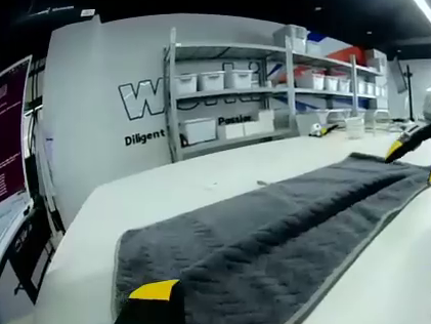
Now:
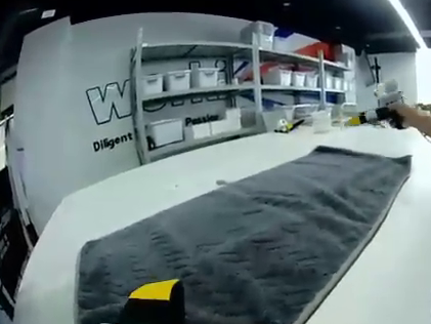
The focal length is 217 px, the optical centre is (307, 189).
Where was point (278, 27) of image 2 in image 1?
[311, 31]
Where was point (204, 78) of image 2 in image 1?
[238, 79]
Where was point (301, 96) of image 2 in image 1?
[333, 101]
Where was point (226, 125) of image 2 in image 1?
[260, 126]
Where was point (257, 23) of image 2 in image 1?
[290, 26]
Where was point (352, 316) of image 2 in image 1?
[384, 307]
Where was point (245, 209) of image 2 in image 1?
[286, 209]
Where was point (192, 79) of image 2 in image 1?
[226, 80]
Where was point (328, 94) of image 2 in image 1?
[360, 99]
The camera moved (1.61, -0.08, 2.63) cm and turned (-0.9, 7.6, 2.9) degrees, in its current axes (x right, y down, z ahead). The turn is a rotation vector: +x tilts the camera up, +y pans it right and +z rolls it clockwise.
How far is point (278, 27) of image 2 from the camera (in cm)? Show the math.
Match in image 1: (311, 31)
Lens distortion: too large to triangulate
Estimated depth ≈ 329.4 cm
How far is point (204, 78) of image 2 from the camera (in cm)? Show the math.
Match in image 1: (238, 79)
Lens distortion: too large to triangulate
Estimated depth ≈ 199.9 cm
